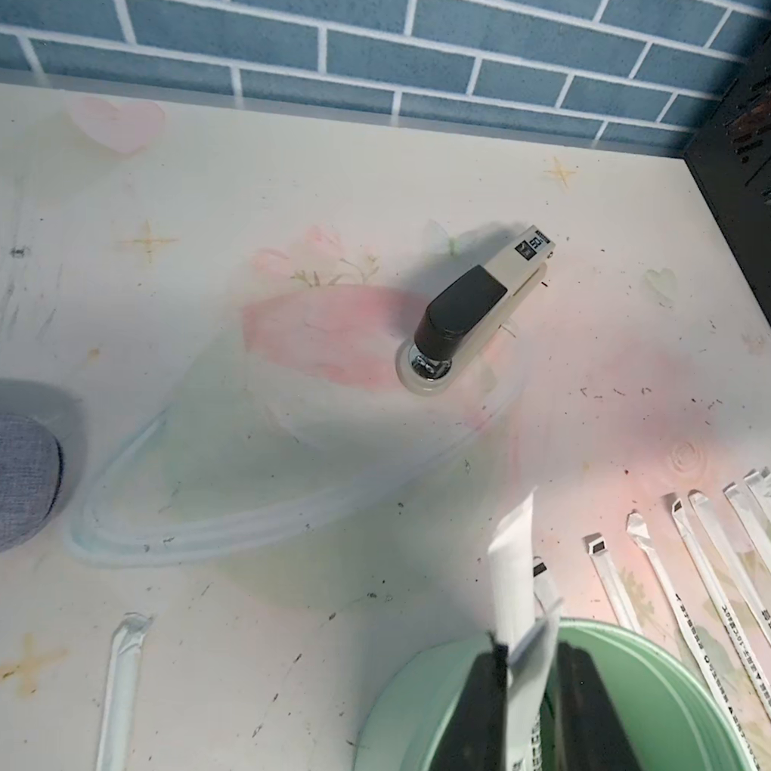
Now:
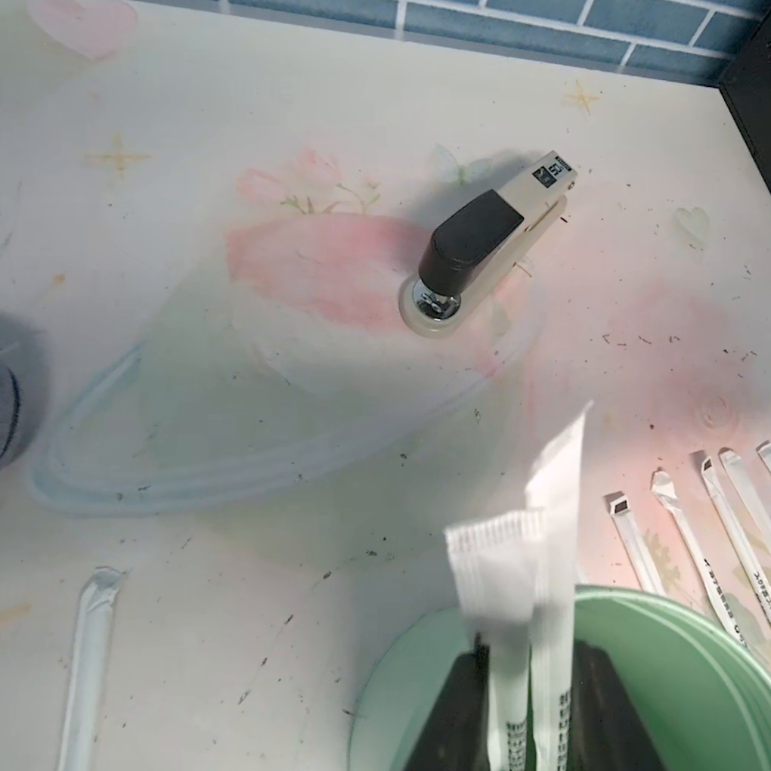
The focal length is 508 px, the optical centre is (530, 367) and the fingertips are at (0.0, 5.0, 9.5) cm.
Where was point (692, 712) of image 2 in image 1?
[650, 726]
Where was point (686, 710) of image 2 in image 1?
[645, 724]
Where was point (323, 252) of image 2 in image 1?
[328, 321]
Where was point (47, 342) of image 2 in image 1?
[84, 409]
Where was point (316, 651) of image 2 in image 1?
[322, 687]
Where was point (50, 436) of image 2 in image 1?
[86, 495]
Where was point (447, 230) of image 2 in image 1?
[439, 305]
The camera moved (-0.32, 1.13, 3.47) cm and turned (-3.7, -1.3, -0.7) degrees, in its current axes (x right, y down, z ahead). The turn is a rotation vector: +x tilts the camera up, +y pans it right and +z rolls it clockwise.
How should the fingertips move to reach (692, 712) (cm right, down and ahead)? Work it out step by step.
In image 1: (650, 726)
Lens distortion: small
Without the rotation = (650, 726) rotated by (3.7, 1.3, 0.7) degrees = (653, 682)
Disparity in x = 653 − 692 = -39 px
Pixels from centre = 653 − 530 = 123 px
Depth = (focal length × move right − pixels from centre × move ahead) ÷ disparity = (508 × (-0.32) − 123 × 3.47) ÷ (-39) = (-162.56 − 426.81) ÷ (-39) = -589.37 ÷ (-39) = 15.1 cm
Right of the camera ≈ 4.9 cm
Down from the camera ≈ 9.5 cm
Offset = (right, down, depth) − fingertips = (4.9, 9.5, 15.1) − (0.0, 5.0, 9.5) = (4.9, 4.5, 5.6) cm
Between the fingers? no
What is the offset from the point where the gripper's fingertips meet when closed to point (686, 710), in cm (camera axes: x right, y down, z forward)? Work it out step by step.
In image 1: (645, 724)
Lens distortion: small
Without the rotation = (645, 724) rotated by (3.7, 1.3, 0.7) degrees = (648, 680)
Disparity in x = 648 − 686 = -38 px
Pixels from centre = 648 − 530 = 118 px
Depth = (focal length × move right − pixels from centre × move ahead) ÷ disparity = (508 × (-0.32) − 118 × 3.47) ÷ (-38) = (-162.56 − 409.46) ÷ (-38) = -572.02 ÷ (-38) = 15.1 cm
Right of the camera ≈ 4.7 cm
Down from the camera ≈ 9.5 cm
Offset = (right, down, depth) − fingertips = (4.7, 9.5, 15.1) − (0.0, 5.0, 9.5) = (4.7, 4.5, 5.6) cm
Between the fingers? no
